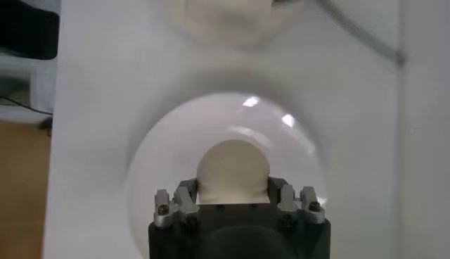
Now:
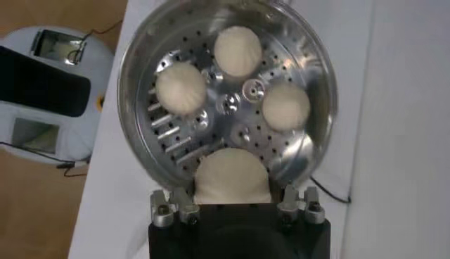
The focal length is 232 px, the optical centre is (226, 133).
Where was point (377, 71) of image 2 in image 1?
out of view
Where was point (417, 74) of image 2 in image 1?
out of view
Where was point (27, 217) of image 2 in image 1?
[15, 192]
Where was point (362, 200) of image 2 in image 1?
[417, 65]
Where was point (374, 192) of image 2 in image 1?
[430, 54]
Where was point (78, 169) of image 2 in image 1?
hidden
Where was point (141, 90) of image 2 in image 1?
out of view
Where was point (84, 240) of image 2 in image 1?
[68, 141]
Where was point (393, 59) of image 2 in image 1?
out of view
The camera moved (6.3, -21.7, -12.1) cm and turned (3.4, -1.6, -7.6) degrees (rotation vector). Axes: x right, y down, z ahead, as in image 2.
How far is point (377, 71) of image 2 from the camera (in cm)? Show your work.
Same point in image 1: out of view, so can't triangulate
Estimated depth ≈ 59.0 cm
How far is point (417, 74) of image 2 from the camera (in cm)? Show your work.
Same point in image 1: out of view, so can't triangulate
Estimated depth ≈ 59.8 cm
